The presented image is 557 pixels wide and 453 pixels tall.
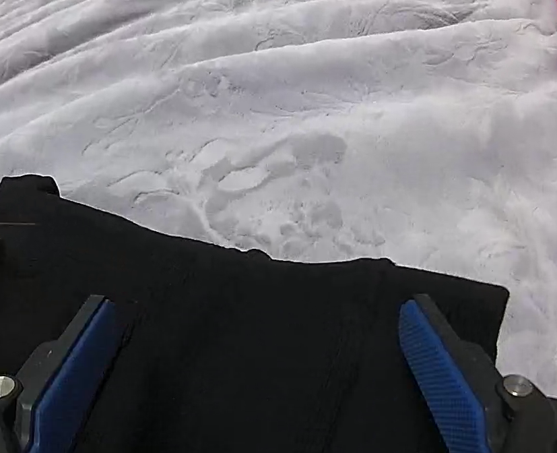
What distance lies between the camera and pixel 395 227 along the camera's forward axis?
207mm

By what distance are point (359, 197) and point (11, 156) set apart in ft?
0.878

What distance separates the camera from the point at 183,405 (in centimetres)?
12.6

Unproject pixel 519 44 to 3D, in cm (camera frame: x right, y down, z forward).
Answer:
(18.2, -13.0, 24.8)

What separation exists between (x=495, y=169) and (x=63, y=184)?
0.909 feet

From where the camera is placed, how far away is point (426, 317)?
103 mm

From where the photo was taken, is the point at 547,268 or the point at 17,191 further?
the point at 17,191

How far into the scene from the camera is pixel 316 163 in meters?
0.233

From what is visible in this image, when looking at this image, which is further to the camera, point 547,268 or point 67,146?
point 67,146

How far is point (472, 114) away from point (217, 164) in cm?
16.1

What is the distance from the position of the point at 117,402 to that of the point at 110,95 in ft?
0.796

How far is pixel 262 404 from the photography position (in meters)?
0.124

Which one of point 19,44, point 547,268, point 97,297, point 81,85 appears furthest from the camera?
point 19,44

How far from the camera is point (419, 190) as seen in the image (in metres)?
0.216

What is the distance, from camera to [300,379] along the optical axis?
0.127m

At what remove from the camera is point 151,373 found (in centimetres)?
13.4

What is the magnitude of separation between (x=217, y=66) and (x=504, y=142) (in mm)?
202

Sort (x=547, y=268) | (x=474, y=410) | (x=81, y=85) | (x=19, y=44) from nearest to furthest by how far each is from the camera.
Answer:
(x=474, y=410)
(x=547, y=268)
(x=81, y=85)
(x=19, y=44)

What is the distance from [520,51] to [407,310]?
0.801ft

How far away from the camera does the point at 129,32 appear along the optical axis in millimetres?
357

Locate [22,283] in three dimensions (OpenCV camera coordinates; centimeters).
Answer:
(-11.7, 2.9, 16.4)

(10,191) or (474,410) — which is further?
(10,191)

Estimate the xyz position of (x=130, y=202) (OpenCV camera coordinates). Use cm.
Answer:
(-9.0, -1.4, 24.1)
